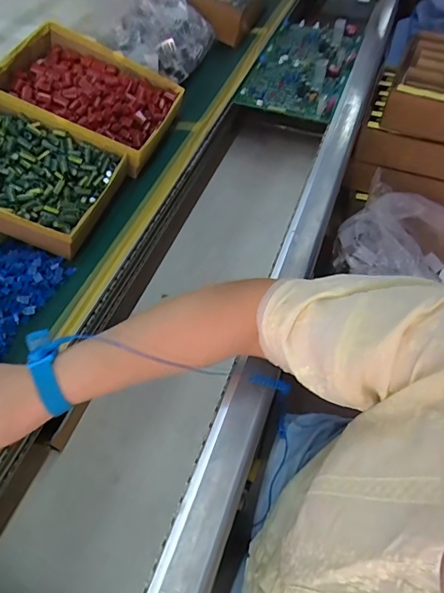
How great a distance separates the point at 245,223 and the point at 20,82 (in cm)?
41.1

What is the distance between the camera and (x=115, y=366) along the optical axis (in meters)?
0.383

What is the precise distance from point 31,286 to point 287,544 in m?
0.396

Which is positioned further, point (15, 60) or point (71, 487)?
point (15, 60)

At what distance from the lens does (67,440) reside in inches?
20.53

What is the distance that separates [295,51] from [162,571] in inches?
38.73

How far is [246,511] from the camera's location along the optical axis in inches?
21.90

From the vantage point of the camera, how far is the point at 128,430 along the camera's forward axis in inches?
21.38

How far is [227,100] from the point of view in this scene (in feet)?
2.496

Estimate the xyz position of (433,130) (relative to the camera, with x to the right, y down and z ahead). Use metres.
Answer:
(0.379, -0.297, 0.755)

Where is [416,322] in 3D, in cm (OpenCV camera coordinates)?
(13.0, 1.8, 28.2)

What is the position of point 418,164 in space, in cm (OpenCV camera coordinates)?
(37.3, -24.9, 80.0)

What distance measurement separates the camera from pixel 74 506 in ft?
1.621

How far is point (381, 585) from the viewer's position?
0.245m

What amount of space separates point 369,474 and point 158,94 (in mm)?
633

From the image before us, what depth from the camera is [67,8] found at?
2.789 feet

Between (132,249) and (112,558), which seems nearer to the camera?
(112,558)

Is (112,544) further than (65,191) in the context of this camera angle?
No

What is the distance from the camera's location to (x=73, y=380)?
0.378 meters

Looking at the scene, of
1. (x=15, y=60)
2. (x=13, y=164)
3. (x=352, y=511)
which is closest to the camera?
(x=352, y=511)

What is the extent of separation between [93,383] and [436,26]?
138.0 cm

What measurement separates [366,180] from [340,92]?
0.180m

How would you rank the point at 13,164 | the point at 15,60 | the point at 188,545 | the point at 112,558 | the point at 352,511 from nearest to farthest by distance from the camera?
the point at 352,511
the point at 188,545
the point at 112,558
the point at 13,164
the point at 15,60
